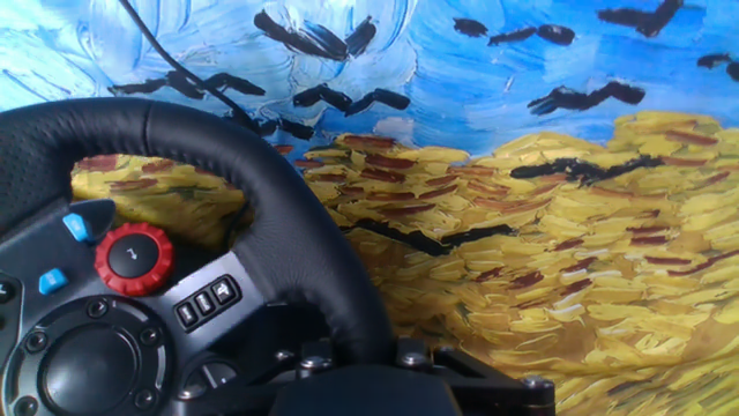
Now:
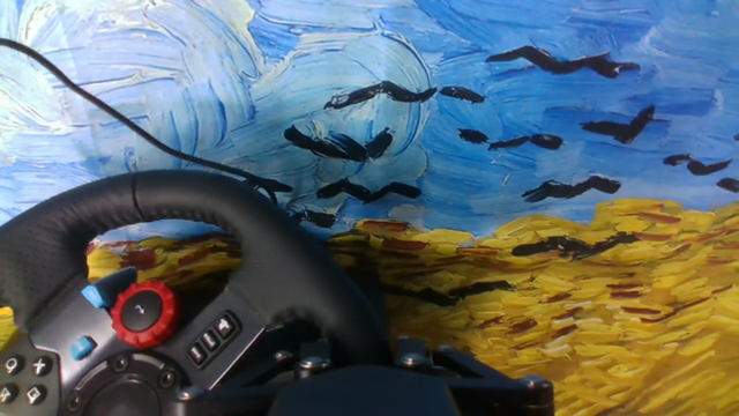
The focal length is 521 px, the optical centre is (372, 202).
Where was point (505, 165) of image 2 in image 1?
[507, 66]
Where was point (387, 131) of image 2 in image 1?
[369, 20]
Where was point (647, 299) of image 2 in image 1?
[675, 246]
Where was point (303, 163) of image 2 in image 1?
[276, 60]
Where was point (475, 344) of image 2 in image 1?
[470, 301]
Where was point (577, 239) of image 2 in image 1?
[590, 162]
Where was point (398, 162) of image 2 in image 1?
[383, 61]
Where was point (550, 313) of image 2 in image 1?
[558, 264]
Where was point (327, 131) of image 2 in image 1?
[302, 20]
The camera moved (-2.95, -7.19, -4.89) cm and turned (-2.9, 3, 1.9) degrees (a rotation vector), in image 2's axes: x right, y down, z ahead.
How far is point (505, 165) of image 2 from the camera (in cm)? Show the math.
Match in image 1: (507, 66)
Lens distortion: small
Corrected for the turn = (507, 66) rotated by (2.9, -3, -1.9) degrees = (475, 35)
Parallax in y = 35 - 165 = -130 px
Pixels from centre = 35 - 202 = -167 px
Depth = (focal length * move down - pixels from centre * move ahead) / parallax = (521 * (-7.19) - (-167) * (-4.89)) / (-130) = (-3745.99 - 816.63) / (-130) = -4562.62 / (-130) = 35.1 cm
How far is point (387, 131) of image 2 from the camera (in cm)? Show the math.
Match in image 1: (369, 20)
Lens distortion: small
Corrected for the turn = (369, 20) rotated by (2.9, -3, -1.9) degrees = (335, -10)
Parallax in y = -10 - 131 = -141 px
Pixels from centre = -10 - 202 = -212 px
Depth = (focal length * move down - pixels from centre * move ahead) / parallax = (521 * (-7.19) - (-212) * (-4.89)) / (-141) = (-3745.99 - 1036.68) / (-141) = -4782.67 / (-141) = 33.9 cm
